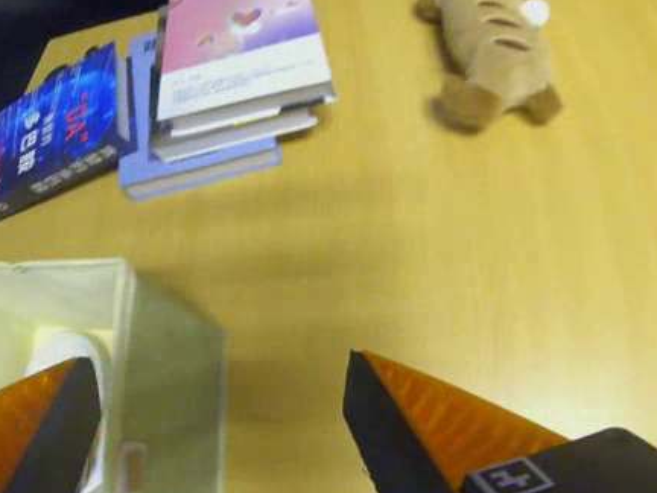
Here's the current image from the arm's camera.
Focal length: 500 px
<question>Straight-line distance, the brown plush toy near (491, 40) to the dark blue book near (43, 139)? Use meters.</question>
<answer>I'd say 0.498 m.</answer>
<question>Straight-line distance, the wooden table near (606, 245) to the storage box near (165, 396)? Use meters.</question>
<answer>I'd say 0.361 m.</answer>
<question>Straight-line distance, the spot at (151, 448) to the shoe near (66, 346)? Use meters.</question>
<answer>I'd say 0.202 m.</answer>
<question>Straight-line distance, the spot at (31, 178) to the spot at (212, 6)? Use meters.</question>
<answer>I'd say 0.302 m.</answer>
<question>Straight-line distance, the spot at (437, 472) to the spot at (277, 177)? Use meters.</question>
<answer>I'd say 0.417 m.</answer>
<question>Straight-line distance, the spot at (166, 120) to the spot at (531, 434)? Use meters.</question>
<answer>I'd say 0.408 m.</answer>
